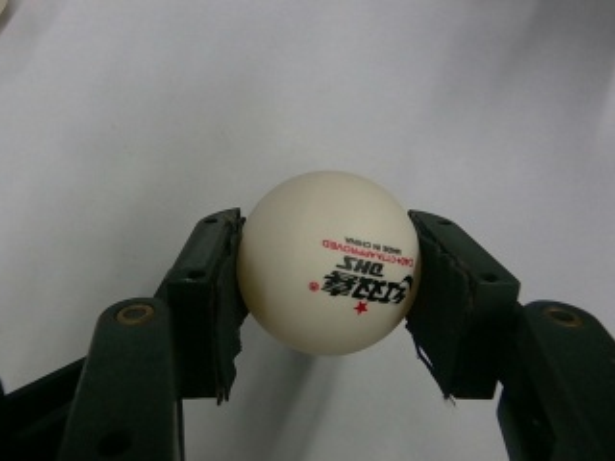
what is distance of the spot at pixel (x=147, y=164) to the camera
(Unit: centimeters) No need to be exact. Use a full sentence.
The spot at pixel (x=147, y=164) has a depth from the camera of 15 cm.
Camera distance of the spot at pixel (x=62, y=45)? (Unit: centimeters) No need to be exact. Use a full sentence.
The spot at pixel (x=62, y=45) lies at roughly 15 cm from the camera.
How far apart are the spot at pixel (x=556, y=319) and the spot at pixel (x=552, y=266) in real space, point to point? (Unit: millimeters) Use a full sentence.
The straight-line distance between the spot at pixel (x=556, y=319) and the spot at pixel (x=552, y=266) is 106 mm.
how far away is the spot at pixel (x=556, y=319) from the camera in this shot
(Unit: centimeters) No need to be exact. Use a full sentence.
The distance between the lens and the spot at pixel (x=556, y=319) is 7 cm.
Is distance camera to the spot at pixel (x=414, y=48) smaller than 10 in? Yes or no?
Yes.
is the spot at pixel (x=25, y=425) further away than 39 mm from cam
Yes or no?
Yes.
